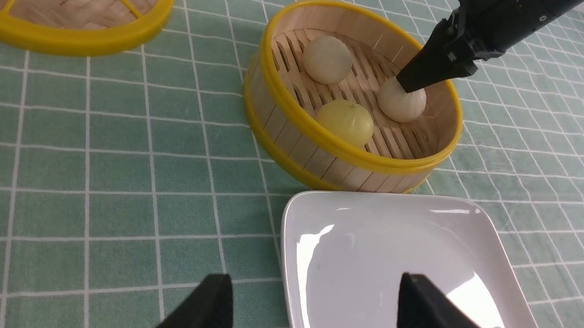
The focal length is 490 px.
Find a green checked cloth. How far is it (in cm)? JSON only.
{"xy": [118, 191], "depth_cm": 38.8}
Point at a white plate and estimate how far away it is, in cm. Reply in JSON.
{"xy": [361, 237], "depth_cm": 45.0}
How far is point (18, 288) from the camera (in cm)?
32.1
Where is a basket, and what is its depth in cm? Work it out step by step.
Location: (385, 167)
Endpoints: (262, 36), (432, 169)
Span in the image = √((432 - 262)² + (169 - 36)²) = 216 px
Physical span ≈ 20.2 cm
Depth = focal length · physical span / span in the image = 490 · 20.2 / 216 = 45.8 cm
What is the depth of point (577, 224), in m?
0.600
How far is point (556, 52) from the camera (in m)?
0.861
